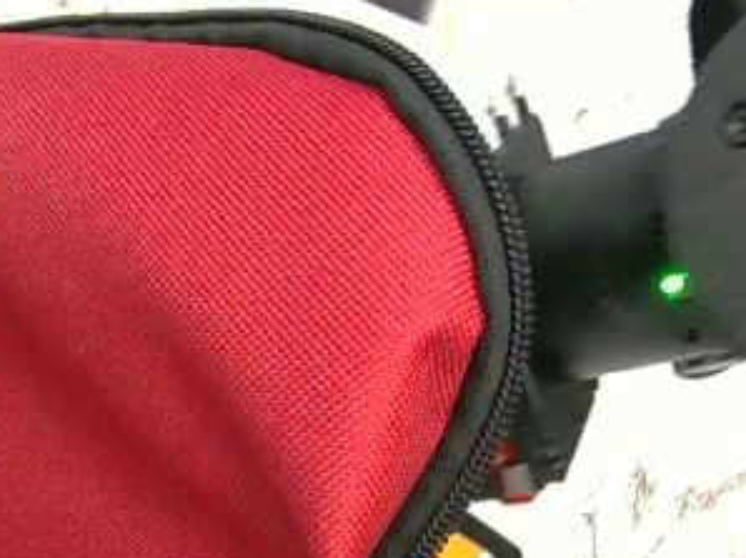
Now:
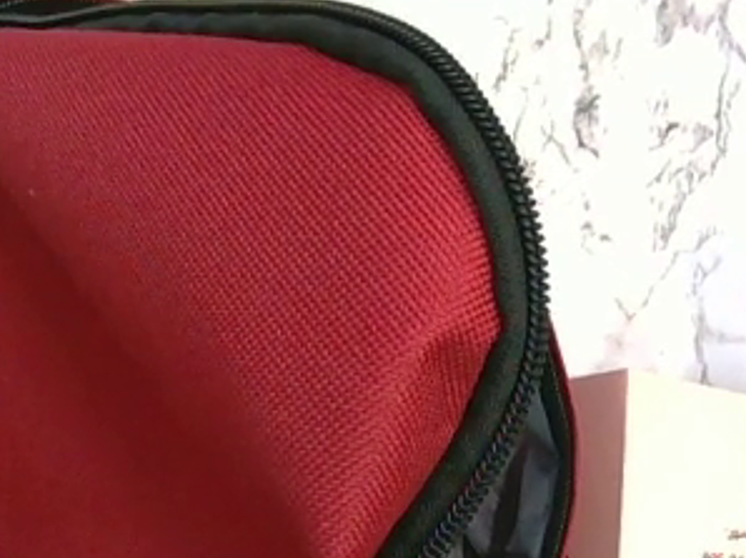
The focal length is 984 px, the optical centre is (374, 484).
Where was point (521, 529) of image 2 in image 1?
hidden
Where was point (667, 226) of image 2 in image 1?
hidden
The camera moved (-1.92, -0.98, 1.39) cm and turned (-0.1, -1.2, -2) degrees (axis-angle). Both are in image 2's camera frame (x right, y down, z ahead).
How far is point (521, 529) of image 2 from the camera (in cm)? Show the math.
Same point in image 1: hidden, so can't triangulate
Depth ≈ 31.7 cm
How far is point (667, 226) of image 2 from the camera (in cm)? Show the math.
Same point in image 1: hidden, so can't triangulate
Depth ≈ 39.6 cm
